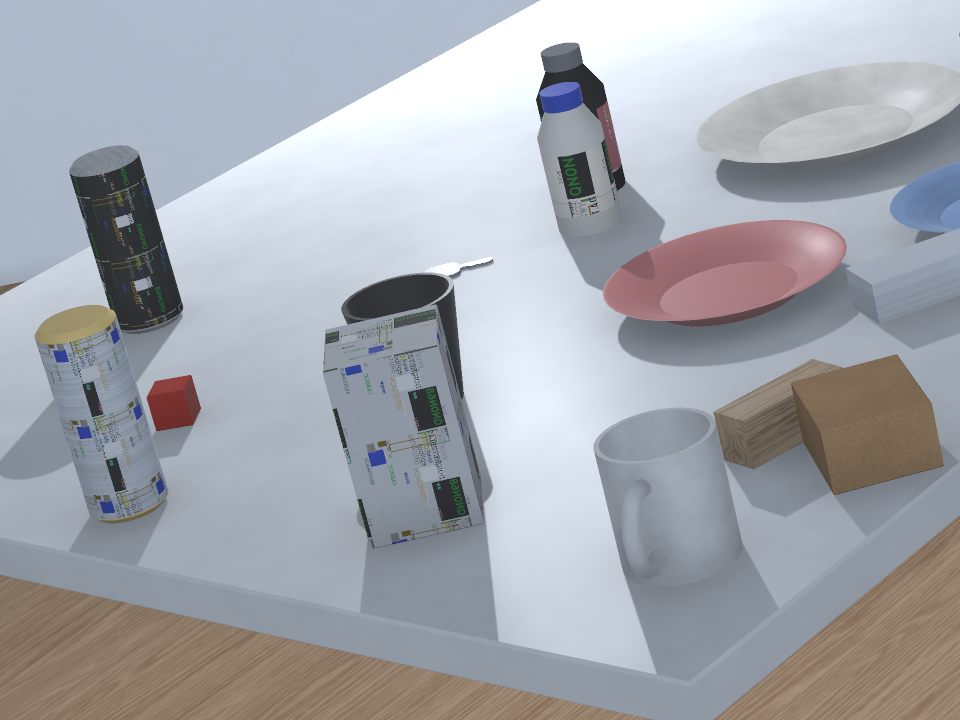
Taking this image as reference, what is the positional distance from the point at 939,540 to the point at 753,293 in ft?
5.686

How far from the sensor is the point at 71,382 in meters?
1.918

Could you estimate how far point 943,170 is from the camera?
7.059 feet

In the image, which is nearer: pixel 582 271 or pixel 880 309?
pixel 880 309

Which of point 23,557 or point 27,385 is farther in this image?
point 27,385

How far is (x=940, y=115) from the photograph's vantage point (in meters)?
2.252

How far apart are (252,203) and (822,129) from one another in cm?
48.4

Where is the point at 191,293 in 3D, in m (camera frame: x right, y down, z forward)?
(-0.221, -0.051, 2.336)

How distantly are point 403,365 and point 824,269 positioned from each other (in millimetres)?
376

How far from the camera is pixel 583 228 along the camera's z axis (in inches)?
88.49

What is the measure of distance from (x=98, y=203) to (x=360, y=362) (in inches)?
19.94

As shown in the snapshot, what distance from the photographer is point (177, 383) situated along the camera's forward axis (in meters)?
2.088

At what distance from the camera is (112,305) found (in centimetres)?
227.7

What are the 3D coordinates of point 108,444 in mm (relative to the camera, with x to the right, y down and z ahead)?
(-235, 54, 1933)

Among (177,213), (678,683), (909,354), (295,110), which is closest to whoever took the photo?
(678,683)

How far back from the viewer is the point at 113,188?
2.232 m

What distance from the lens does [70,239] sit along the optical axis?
17.874 feet
